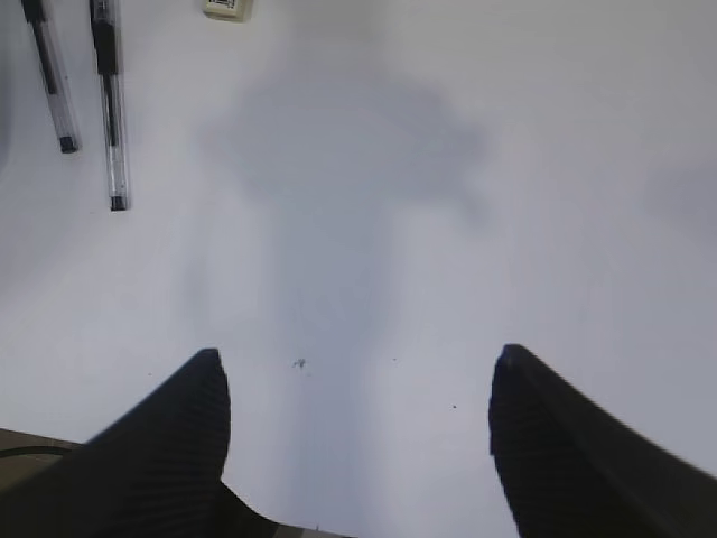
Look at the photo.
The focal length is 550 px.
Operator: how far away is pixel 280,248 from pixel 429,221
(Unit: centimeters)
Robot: 9.1 cm or so.
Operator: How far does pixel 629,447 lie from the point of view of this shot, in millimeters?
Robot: It's about 78 mm away.
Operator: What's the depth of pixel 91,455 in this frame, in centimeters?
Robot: The depth is 7.8 cm.
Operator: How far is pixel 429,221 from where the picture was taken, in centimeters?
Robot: Depth: 32.3 cm.
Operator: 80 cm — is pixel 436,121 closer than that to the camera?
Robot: Yep.
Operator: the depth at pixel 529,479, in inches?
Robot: Pixel 529,479 sits about 3.8 in away.
